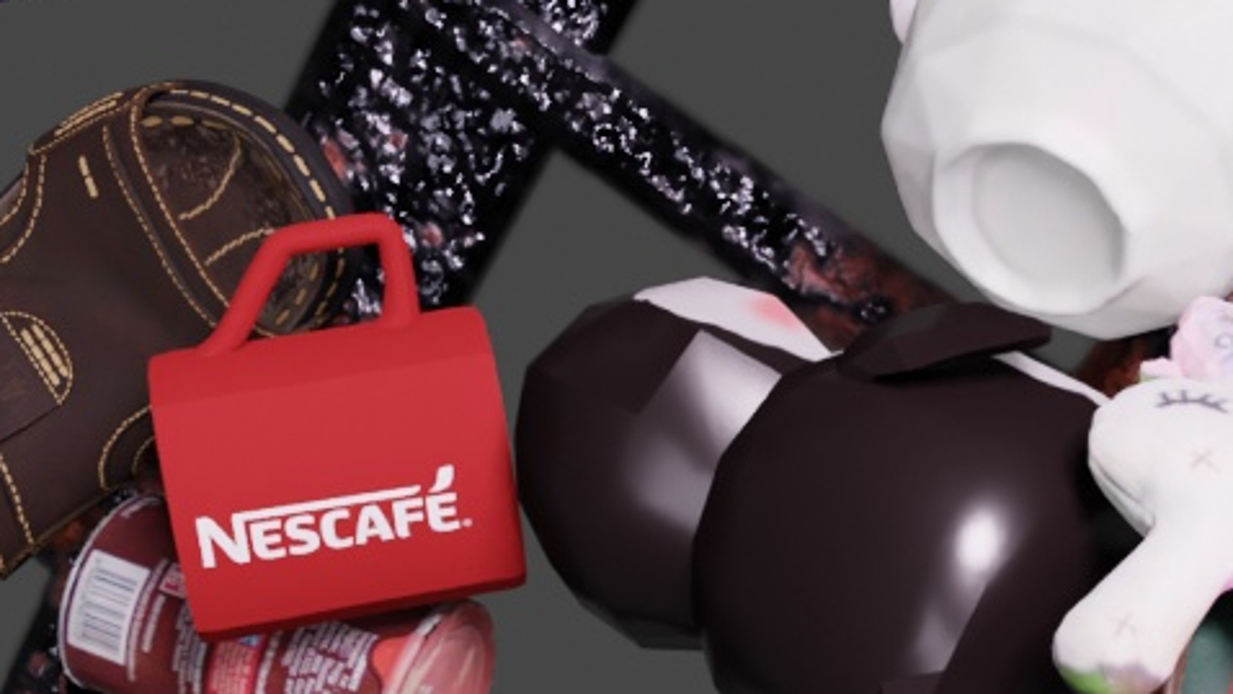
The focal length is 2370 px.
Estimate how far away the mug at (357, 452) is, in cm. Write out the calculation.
Edge pixels: (295, 224), (360, 617)
Real span ≈ 11.8 cm
Span in the image = √((360 − 295)² + (617 − 224)²) = 398 px
Distance = focal length × real span / span in the image = 2370 × 11.8 / 398 = 70.3 cm
